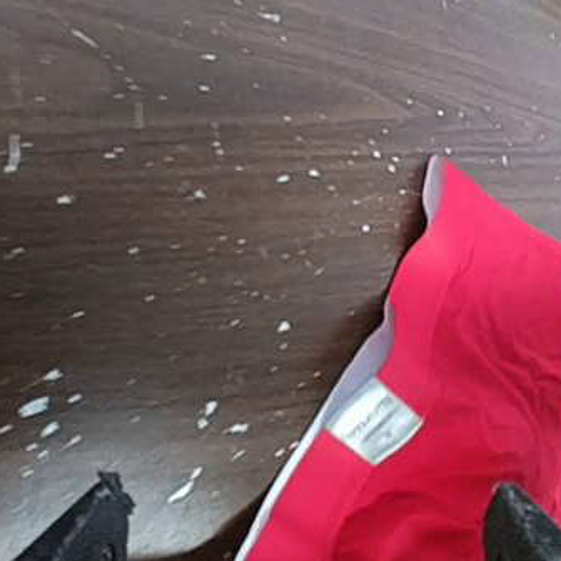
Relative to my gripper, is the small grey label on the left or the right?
Right
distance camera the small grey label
10.0 inches
